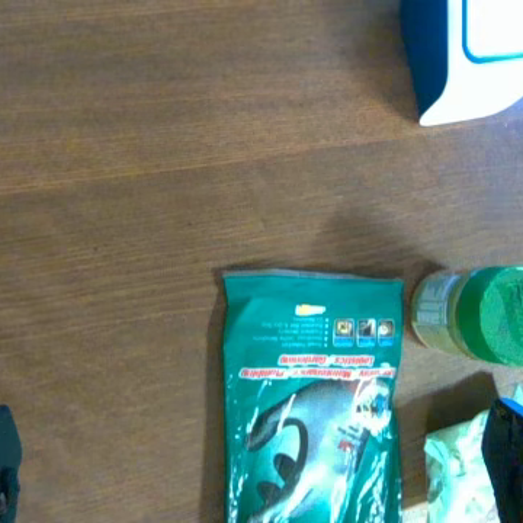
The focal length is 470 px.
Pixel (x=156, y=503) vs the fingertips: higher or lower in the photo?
In the photo, pixel (x=156, y=503) appears lower than the fingertips.
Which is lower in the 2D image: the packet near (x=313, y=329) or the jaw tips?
In the 2D image, the jaw tips appear lower than the packet near (x=313, y=329).
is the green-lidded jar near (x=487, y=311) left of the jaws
No.
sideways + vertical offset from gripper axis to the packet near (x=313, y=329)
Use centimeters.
To center the packet near (x=313, y=329) on the tool axis, the gripper moves 4.2cm to the right and 12.1cm down.
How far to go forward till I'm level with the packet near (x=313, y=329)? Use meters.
The along-axis distance from the fingertips to the packet near (x=313, y=329) works out to 0.213m.
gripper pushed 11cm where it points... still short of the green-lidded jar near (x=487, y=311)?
Yes.
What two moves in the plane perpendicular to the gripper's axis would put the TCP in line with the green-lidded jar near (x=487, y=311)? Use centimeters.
The alignment correction needed for the green-lidded jar near (x=487, y=311) in the gripper frame is 14.9cm to the right and 8.9cm down.
